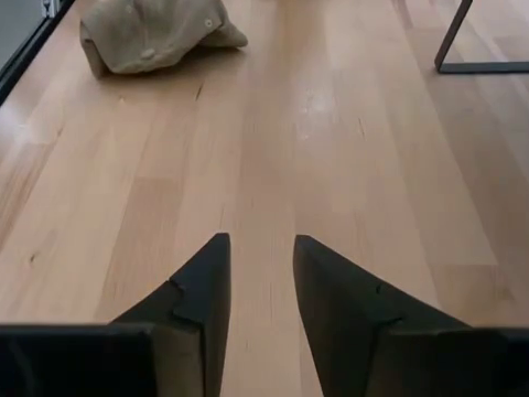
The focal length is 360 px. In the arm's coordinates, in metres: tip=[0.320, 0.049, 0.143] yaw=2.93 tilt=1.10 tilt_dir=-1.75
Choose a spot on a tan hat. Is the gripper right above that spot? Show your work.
Tan hat: pixel (139, 34)
Going straight down, the gripper lands at: (257, 385)
Error right in the picture ~ -0.113 m
Error up in the picture ~ 0.340 m
Picture right, in the arm's axes = (cos(yaw), sin(yaw)) = (cos(2.93), sin(2.93)) = (-0.978, 0.210)
Picture up, in the arm's axes = (-sin(yaw), cos(yaw)) = (-0.210, -0.978)
Move = error right * picture right + error up * picture up = -0.113 * (-0.978, 0.210) + 0.340 * (-0.210, -0.978) = (0.039, -0.356) m
New position = tip + move = (0.320, 0.049) + (0.039, -0.356) = (0.359, -0.307) m
Length of the move = sqrt(0.039**2 + (-0.356)**2) = 0.358 m
Lined up (within 0.02 m)? 0.358 >= 0.02, so no
